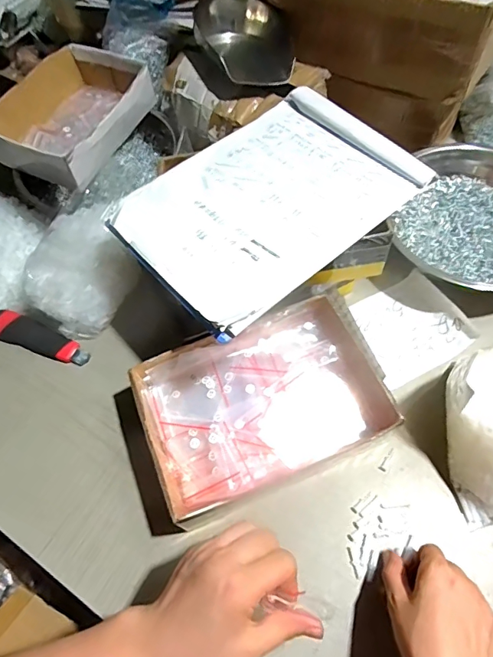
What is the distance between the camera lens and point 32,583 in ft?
2.16

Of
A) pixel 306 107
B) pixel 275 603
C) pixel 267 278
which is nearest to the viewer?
pixel 275 603

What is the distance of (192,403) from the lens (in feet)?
1.66

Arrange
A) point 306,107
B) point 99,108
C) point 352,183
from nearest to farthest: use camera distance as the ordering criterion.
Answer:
point 352,183, point 306,107, point 99,108

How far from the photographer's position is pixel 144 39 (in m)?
0.73

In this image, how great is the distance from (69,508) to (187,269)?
0.30 metres

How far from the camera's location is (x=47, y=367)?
22.65 inches

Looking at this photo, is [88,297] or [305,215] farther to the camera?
[88,297]

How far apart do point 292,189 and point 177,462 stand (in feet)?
1.06

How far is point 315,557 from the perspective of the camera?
45.9 centimetres

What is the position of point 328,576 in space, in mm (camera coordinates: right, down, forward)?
(82, 250, 448)

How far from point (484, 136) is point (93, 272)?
62.8cm

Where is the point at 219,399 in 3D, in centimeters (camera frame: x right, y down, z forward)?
(-3.0, 7.9, 49.5)

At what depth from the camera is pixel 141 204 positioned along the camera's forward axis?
49.7 cm

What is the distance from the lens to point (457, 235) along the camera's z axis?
62.4 cm

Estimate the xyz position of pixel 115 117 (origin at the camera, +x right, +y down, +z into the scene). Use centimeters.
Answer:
(-18.7, -30.2, 63.4)

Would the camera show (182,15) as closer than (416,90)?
No

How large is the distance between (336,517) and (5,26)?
1.22 meters

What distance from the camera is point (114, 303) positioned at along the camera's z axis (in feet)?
1.93

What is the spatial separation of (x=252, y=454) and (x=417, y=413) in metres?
0.20

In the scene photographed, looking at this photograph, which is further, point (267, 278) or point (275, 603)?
point (267, 278)

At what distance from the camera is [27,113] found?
27.10 inches

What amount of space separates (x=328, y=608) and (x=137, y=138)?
0.71 metres
